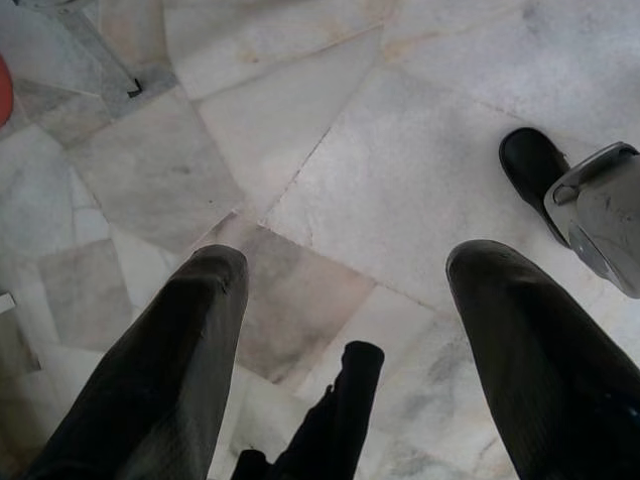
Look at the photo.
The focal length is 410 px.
Which one is deeper in the image, the surface at <512, 159> or the surface at <229, 237>? -> the surface at <229, 237>
How far apart are the surface at <450, 364> and the pale marble floor at <401, 149> in real space, point to point? -> approx. 39.0 cm
For this image, determine the depth of the pale marble floor at <401, 149>. -> approx. 65.4 cm
Tell me the distance from the camera to the surface at <450, 364>. -> approx. 73.8 cm
depth from camera for the surface at <417, 238> -> approx. 68.7 cm
Could you estimate how far the surface at <94, 109> is from the camera? -> approx. 75.3 cm
